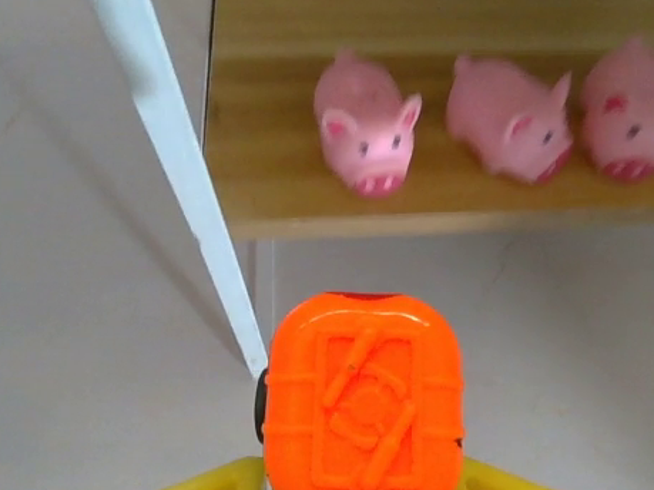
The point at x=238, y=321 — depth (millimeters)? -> approximately 253 mm
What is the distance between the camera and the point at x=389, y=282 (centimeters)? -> approximately 36.0 cm
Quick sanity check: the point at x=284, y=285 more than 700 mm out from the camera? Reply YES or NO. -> NO
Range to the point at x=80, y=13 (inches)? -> approximately 18.9 in
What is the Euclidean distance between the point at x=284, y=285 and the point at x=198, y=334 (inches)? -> approximately 2.4 in
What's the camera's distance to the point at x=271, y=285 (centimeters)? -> approximately 35.8 cm
